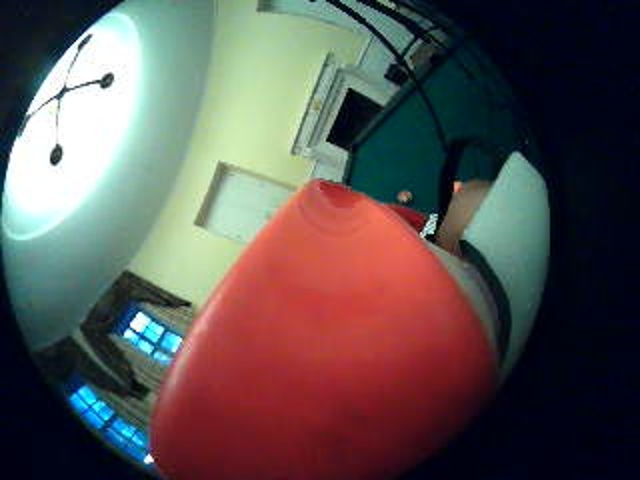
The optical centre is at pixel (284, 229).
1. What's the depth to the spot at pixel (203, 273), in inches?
Somewhere near 104.0 inches.
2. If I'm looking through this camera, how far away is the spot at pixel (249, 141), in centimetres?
296.4 centimetres or so.
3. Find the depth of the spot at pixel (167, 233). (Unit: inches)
About 109.9 inches.
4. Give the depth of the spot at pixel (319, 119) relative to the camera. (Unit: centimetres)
247.5 centimetres.
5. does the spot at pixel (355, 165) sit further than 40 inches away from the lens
Yes
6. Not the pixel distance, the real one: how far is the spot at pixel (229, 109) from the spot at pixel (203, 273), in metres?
3.385 metres or so.
